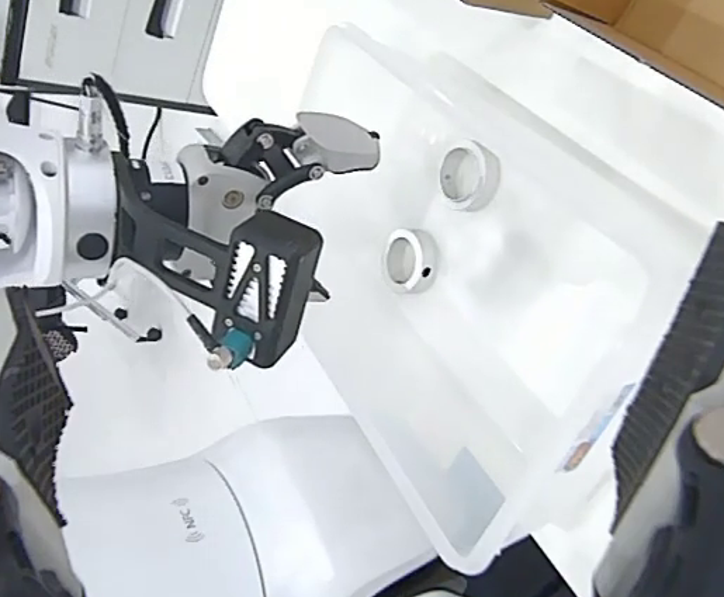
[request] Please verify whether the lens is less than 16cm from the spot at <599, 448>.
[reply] No
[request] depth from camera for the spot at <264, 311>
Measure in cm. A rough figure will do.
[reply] Somewhere near 31cm.
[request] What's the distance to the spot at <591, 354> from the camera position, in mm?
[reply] 397mm, roughly.
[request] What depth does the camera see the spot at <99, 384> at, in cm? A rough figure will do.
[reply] Looks like 390cm.
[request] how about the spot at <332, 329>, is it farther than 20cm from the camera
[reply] Yes
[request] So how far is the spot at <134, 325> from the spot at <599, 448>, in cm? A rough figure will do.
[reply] About 340cm, straight-line.
